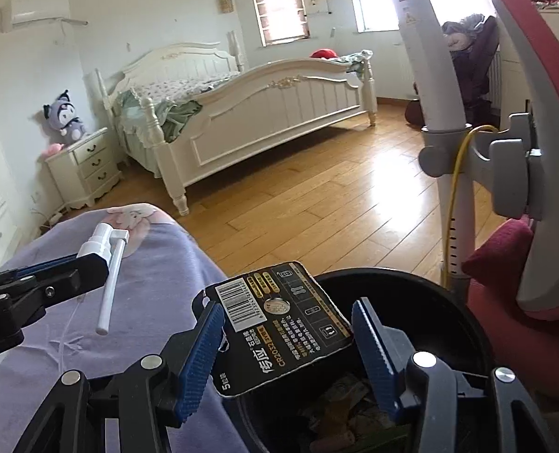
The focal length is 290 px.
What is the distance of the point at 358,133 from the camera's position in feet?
7.203

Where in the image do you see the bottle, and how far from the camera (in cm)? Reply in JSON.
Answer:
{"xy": [99, 241], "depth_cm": 13.9}

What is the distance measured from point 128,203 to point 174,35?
7.613 ft

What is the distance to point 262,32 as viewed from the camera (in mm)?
3241

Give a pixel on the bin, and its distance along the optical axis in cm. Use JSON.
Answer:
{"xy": [458, 321], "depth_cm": 25.9}

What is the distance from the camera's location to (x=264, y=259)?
3.643 ft

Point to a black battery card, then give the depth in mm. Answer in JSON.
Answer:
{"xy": [281, 330], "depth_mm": 114}

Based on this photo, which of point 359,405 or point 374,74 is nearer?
point 359,405

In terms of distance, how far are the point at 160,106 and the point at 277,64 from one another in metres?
0.777

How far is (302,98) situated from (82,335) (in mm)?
1938

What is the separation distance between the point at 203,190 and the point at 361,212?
103.7cm

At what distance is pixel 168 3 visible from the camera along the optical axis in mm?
2529

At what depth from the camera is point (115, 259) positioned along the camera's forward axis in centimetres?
14.3

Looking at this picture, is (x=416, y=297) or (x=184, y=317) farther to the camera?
(x=416, y=297)

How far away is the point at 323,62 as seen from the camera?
5.949 feet

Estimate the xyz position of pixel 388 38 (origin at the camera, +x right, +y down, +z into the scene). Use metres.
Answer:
(1.207, -2.144, 2.563)

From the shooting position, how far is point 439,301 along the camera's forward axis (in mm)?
285

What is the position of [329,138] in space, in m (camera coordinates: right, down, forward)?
(0.394, -0.708, 2.194)

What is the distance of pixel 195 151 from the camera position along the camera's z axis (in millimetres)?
1517

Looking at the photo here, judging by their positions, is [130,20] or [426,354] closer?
[426,354]
